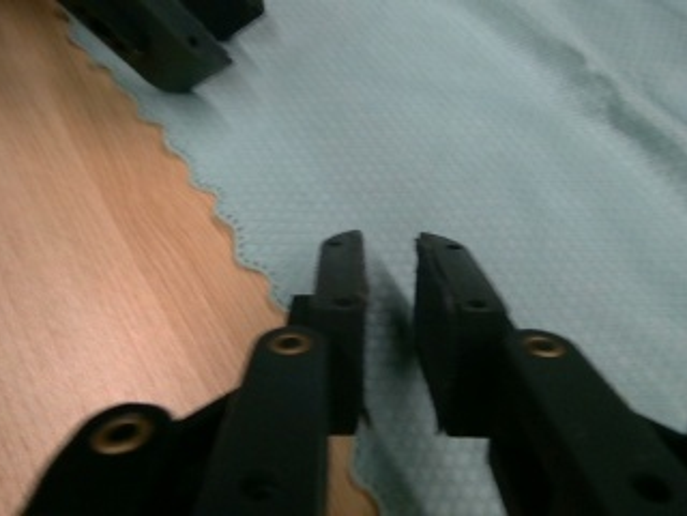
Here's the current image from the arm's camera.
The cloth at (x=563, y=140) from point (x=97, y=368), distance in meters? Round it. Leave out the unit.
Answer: 0.14
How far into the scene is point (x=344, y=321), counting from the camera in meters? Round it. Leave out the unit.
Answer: 0.07
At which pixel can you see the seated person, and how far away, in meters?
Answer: not in this picture
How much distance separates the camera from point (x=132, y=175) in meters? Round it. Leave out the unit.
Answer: 0.13
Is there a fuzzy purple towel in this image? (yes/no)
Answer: no
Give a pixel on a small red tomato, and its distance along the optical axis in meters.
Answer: not in the image
